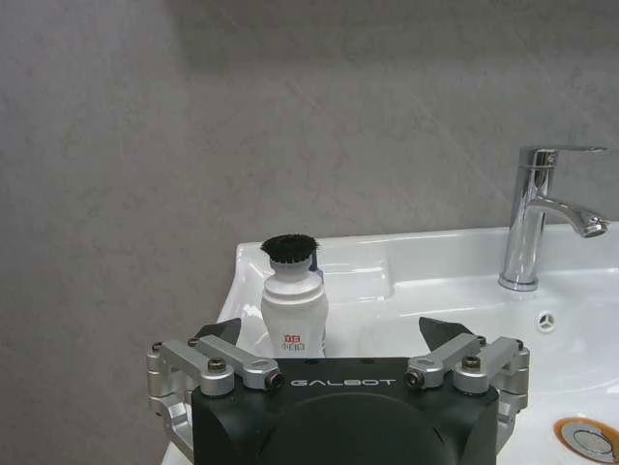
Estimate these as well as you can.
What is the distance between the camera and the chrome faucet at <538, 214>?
roughly 49.2 cm
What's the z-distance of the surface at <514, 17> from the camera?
roughly 52.1 cm
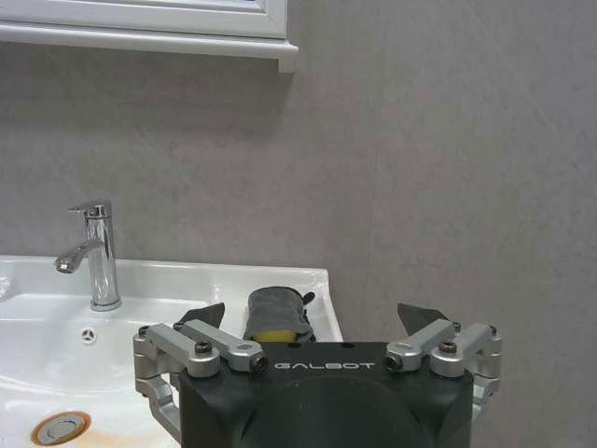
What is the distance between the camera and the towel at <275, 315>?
roughly 55.0 cm
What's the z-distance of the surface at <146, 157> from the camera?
roughly 68.2 cm
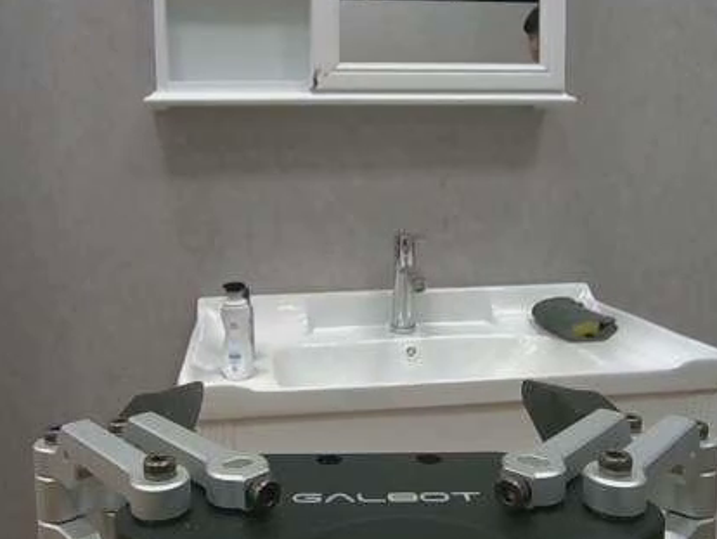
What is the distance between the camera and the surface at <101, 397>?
roughly 133.8 cm
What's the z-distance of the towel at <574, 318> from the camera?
roughly 128.4 cm
